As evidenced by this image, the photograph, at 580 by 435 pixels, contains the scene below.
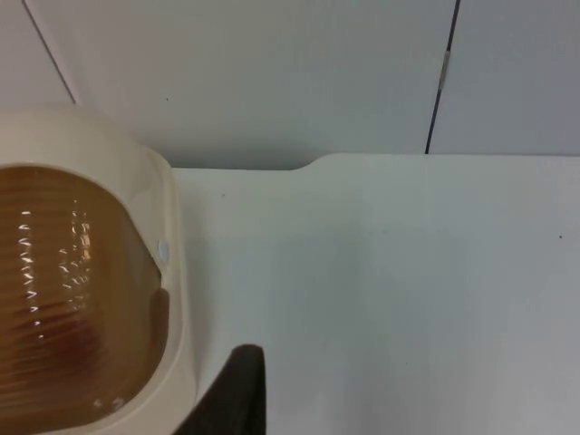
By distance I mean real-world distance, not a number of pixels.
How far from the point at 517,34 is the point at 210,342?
1.320 feet

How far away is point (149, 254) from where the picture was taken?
15.67 inches

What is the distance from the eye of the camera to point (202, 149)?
678 mm

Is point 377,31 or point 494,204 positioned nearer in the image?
point 377,31

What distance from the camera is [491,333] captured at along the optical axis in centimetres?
51.8

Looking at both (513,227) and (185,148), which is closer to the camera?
(513,227)

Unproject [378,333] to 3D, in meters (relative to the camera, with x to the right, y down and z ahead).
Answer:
(0.085, 0.096, 0.525)

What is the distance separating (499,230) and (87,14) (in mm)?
463

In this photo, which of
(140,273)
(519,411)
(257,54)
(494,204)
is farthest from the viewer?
(494,204)

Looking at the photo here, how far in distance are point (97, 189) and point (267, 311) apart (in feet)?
0.80

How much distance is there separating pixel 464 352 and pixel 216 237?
10.98 inches

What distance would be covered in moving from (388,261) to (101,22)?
0.37 metres

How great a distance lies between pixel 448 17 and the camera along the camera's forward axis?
49.6cm

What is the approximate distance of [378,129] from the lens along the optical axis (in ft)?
2.05

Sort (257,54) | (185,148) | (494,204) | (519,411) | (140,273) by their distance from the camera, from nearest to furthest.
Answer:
(140,273) < (519,411) < (257,54) < (494,204) < (185,148)

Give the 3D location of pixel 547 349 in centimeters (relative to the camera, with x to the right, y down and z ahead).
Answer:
(23.5, 10.6, 50.6)

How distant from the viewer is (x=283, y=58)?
21.66 inches

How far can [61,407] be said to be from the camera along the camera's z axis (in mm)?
351

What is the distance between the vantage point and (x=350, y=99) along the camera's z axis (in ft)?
1.93

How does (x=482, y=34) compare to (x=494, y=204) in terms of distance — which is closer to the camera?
(x=482, y=34)

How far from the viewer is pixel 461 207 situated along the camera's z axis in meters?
0.61

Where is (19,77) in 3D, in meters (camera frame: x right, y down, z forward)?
(-0.290, -0.168, 0.600)

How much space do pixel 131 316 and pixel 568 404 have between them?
1.218 ft
